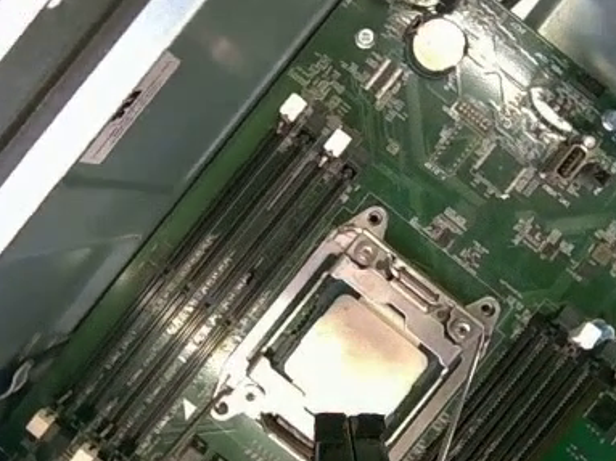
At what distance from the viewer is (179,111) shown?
0.171m

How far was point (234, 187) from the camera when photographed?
243mm

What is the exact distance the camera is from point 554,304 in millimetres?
247

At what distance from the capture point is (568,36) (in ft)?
0.839

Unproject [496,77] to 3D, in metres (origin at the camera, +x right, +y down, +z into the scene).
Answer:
(0.073, -0.059, 0.243)

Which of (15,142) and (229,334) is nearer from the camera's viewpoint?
(15,142)

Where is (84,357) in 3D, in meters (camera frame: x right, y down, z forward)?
(-0.086, 0.049, 0.248)

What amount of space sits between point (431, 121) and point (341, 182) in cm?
4.3

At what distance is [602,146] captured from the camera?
24.5 centimetres

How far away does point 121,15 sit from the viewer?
9.6 centimetres

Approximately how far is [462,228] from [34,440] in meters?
0.184

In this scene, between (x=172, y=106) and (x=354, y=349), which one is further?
(x=354, y=349)

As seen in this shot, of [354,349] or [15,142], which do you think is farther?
[354,349]

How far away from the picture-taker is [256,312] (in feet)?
0.810

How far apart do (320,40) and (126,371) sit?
0.147m

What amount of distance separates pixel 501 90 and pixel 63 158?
0.621 ft

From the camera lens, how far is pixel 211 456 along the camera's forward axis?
0.250 metres
